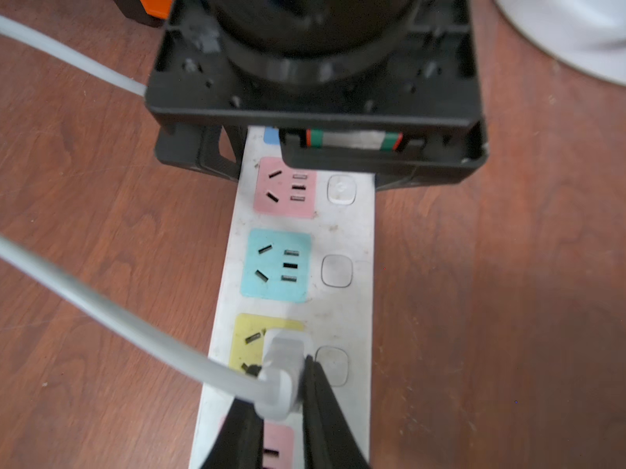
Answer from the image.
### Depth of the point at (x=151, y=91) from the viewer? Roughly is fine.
3 inches

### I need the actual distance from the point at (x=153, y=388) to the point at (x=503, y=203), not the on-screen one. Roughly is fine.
9 inches

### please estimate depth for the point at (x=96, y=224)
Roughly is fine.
7 inches

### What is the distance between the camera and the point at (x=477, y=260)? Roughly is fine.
7 inches

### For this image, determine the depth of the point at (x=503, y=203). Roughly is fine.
7 inches

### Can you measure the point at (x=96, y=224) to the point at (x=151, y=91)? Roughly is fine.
5 inches

